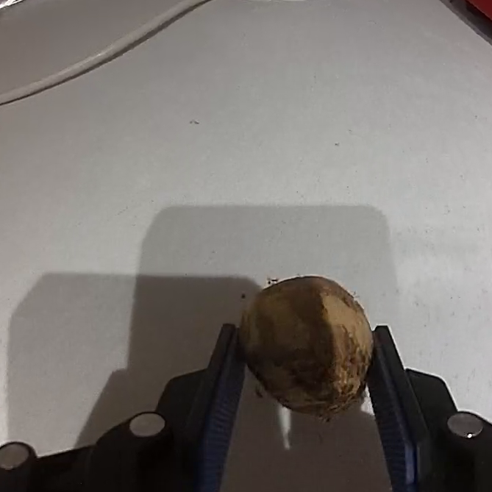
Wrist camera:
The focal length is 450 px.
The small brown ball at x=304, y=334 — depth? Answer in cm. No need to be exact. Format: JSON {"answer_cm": 10}
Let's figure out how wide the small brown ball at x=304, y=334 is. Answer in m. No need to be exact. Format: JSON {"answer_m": 0.03}
